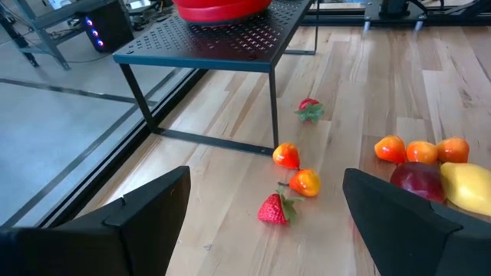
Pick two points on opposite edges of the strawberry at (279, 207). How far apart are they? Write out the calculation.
True span ≈ 3.5 cm
Edges: (264, 202), (295, 214)
Span in pixels = √((295 − 264)² + (214 − 202)²) = 33 px
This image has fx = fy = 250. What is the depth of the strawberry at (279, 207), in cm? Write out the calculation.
Depth = focal length × true span ÷ span in pixels = 250 × 3.5 ÷ 33 = 26.5 cm
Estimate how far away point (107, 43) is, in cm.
293.6
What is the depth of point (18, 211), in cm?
140.2
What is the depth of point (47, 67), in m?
2.866
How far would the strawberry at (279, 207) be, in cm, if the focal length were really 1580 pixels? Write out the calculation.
Depth = focal length × true span ÷ span in pixels = 1580 × 3.5 ÷ 33 = 167.6 cm
